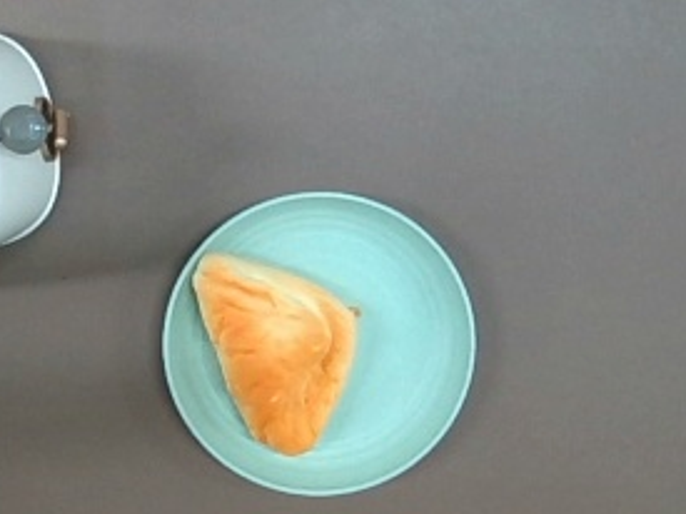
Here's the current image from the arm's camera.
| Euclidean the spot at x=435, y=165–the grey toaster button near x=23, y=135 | 27.0 cm. |
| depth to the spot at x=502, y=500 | 66.7 cm. |
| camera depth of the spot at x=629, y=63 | 62.7 cm. |
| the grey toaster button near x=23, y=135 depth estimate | 47.2 cm. |
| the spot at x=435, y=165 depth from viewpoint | 62.9 cm. |
